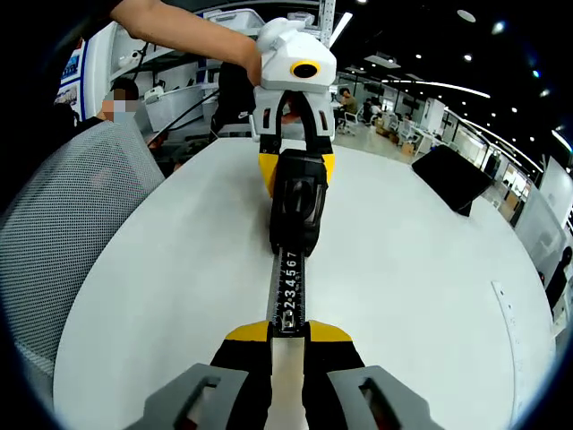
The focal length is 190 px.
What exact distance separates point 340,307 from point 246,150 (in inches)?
15.87

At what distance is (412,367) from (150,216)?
0.35 meters

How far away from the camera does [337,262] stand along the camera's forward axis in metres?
0.19

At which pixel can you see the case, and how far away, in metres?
(297, 210), 0.167 metres

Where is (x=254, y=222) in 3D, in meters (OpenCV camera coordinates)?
(-0.042, -0.007, 0.231)

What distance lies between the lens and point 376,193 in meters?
0.32

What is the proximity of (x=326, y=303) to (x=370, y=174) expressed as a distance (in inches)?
13.40

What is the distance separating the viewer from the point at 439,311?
0.14 m

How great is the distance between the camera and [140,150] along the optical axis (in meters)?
0.24

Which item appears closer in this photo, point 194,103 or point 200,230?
point 200,230

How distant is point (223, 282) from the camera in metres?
0.16

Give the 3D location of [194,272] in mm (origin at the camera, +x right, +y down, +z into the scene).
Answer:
(-91, 43, 164)

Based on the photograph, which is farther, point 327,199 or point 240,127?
point 240,127

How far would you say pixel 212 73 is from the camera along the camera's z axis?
180.5 centimetres

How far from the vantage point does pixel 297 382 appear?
99 millimetres

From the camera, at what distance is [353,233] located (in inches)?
9.10

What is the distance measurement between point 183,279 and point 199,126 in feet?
3.71

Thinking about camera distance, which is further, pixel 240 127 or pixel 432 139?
pixel 432 139
